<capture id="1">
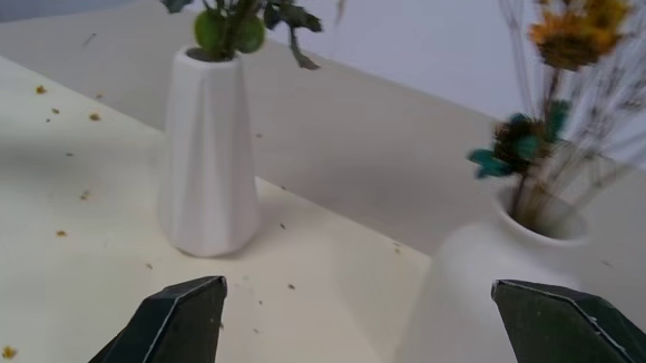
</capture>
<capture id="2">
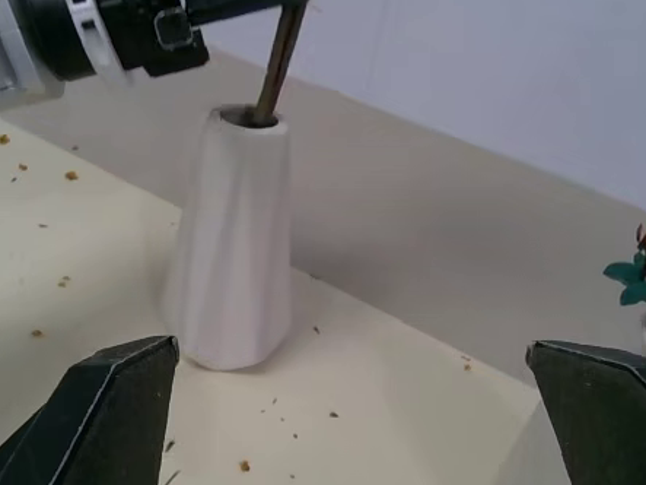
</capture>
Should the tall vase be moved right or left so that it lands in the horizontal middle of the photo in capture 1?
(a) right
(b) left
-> a
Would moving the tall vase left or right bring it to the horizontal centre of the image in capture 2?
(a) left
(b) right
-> b
